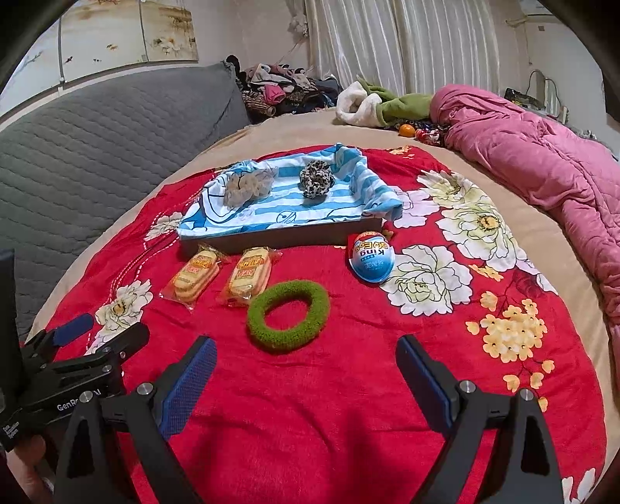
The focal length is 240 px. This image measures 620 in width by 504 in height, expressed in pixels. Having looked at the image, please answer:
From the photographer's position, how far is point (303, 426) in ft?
0.491

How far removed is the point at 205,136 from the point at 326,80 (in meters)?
1.678

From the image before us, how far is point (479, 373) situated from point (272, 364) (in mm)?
183

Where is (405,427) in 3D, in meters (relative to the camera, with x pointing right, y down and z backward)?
(0.072, 0.115, -0.137)

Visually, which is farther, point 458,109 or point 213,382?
point 458,109

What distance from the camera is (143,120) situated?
0.675 m

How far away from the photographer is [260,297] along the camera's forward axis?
23.2 cm

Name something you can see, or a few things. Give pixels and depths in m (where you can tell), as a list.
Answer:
- blue egg-shaped treat [372, 257]: 0.248 m
- leopard scrunchie [317, 177]: 0.393 m
- flat dark tray [295, 235]: 0.317 m
- pink quilt [543, 155]
- green fuzzy ring [289, 316]
- beige scrunchie [248, 187]: 0.426 m

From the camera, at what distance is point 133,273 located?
33.1 centimetres

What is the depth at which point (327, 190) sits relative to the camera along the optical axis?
395 mm

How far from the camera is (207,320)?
24.5 centimetres

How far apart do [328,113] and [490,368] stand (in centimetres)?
161.7

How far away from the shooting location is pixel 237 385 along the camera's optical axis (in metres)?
0.181

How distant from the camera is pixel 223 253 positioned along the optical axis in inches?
12.99

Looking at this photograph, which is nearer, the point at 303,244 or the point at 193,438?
the point at 193,438

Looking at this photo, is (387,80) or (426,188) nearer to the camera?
(426,188)

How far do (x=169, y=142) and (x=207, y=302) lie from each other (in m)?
0.992

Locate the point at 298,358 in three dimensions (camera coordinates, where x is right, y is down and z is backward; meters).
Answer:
(-0.008, 0.075, -0.195)
